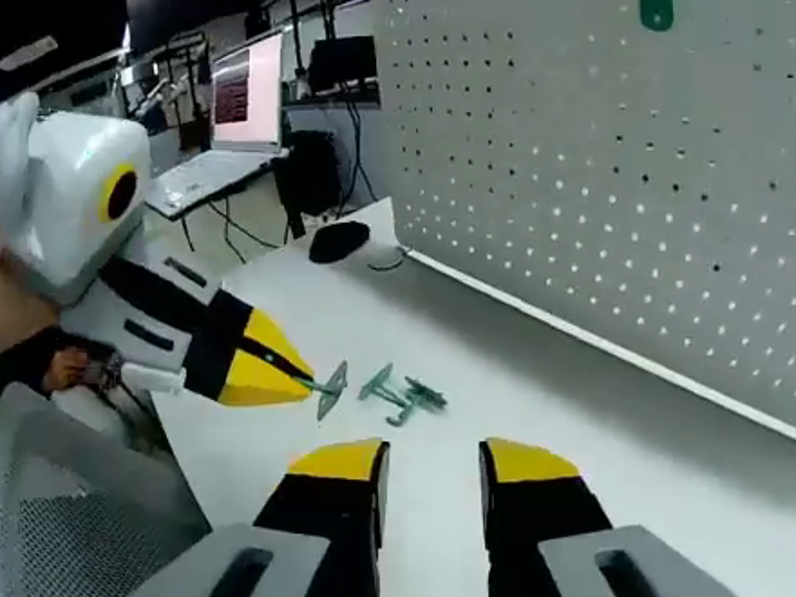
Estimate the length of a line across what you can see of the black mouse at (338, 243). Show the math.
True span ≈ 8.1 cm
Edges: (312, 243), (364, 243)
Span in the image = 364 − 312 = 52 px
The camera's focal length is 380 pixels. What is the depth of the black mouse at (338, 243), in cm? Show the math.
Distance from the camera = focal length × true span ÷ span in the image = 380 × 8.1 ÷ 52 = 59.2 cm
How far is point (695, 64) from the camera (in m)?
0.189
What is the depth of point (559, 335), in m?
0.377
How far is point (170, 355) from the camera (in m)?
0.137
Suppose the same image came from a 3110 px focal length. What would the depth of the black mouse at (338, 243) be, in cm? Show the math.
Distance from the camera = focal length × true span ÷ span in the image = 3110 × 8.1 ÷ 52 = 484.4 cm
